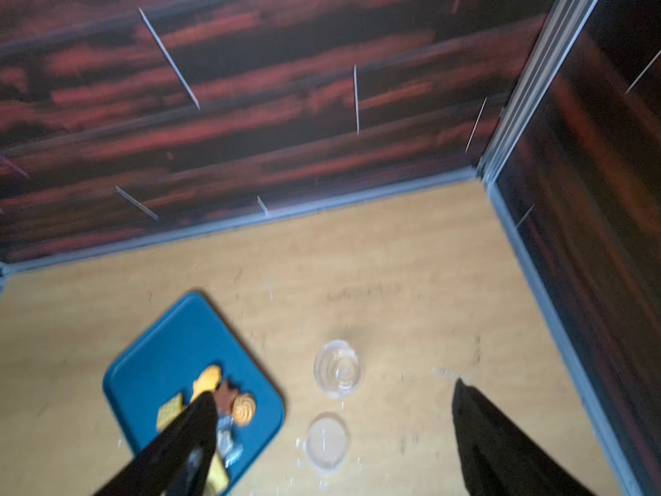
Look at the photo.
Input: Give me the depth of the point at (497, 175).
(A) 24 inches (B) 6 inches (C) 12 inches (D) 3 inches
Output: A
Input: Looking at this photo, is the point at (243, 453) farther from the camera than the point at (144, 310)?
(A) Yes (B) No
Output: B
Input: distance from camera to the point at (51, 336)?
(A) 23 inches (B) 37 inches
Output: A
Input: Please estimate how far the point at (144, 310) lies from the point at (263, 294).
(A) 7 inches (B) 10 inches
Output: B
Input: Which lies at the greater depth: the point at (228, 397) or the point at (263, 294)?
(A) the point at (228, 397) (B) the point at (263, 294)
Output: B
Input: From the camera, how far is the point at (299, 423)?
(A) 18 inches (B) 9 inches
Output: A
